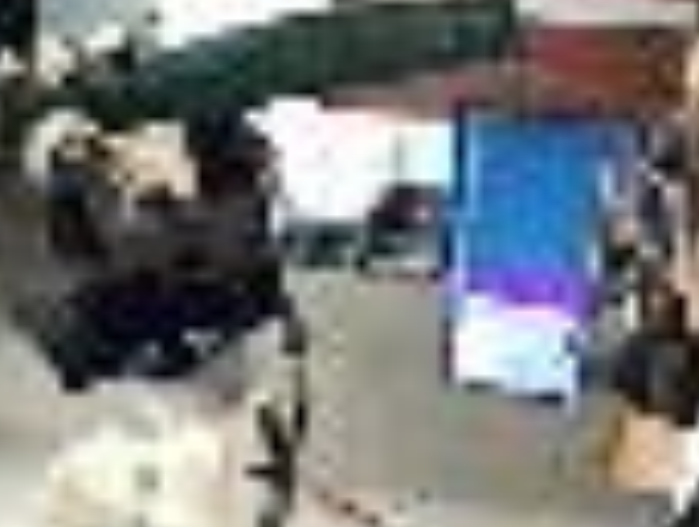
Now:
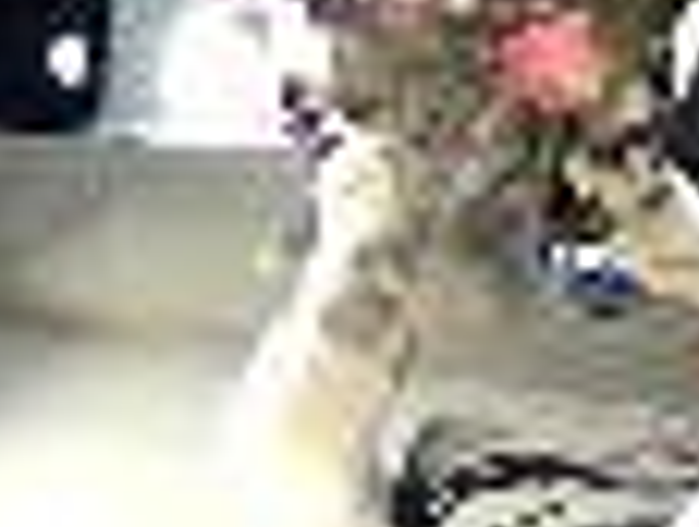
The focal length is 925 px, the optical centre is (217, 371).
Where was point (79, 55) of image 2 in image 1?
out of view
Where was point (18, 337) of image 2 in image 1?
out of view
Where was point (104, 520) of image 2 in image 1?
out of view
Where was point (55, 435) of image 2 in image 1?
out of view
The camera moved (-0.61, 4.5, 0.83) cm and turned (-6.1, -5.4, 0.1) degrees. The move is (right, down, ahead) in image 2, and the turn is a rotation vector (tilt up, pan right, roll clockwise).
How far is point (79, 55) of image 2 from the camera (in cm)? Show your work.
In image 1: out of view, so can't triangulate
Depth by eye: about 504.2 cm
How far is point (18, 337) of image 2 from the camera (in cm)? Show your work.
In image 1: out of view, so can't triangulate
Depth by eye: about 353.2 cm
